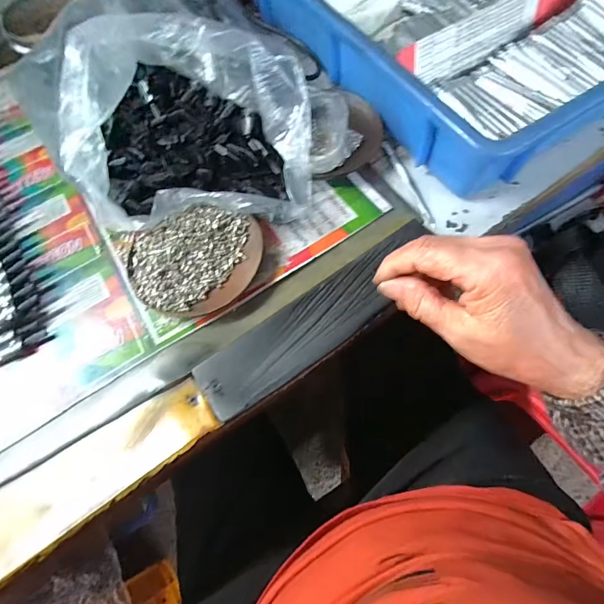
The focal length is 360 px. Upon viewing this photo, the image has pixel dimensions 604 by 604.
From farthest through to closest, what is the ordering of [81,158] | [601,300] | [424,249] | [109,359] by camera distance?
[601,300]
[109,359]
[81,158]
[424,249]

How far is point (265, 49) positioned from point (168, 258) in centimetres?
17.8

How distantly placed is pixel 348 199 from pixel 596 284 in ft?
0.96

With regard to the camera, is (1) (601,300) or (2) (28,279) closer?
(2) (28,279)

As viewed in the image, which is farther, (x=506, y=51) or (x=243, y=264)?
(x=506, y=51)

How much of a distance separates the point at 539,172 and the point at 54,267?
45.8 cm

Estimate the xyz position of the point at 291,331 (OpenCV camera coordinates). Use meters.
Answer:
(-0.008, 0.022, 0.280)

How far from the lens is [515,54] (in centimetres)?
34.4

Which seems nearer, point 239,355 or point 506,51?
point 239,355

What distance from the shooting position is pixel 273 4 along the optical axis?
16.18 inches

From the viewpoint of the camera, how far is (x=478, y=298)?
0.19 metres

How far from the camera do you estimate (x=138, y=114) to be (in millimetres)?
375

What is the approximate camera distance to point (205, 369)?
27.3 centimetres

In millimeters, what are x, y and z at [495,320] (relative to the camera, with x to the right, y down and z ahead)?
(102, 10, 189)

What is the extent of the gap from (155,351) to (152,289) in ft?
0.16

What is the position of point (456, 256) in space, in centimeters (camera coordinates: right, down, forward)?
(8.2, -2.4, 18.9)

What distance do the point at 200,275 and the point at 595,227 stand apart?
1.532ft

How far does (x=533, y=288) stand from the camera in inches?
7.18

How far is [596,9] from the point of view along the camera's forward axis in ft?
1.09

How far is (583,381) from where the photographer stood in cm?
19.3

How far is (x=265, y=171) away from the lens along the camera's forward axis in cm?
32.6

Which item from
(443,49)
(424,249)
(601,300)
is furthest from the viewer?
(601,300)

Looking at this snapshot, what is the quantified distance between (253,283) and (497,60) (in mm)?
326
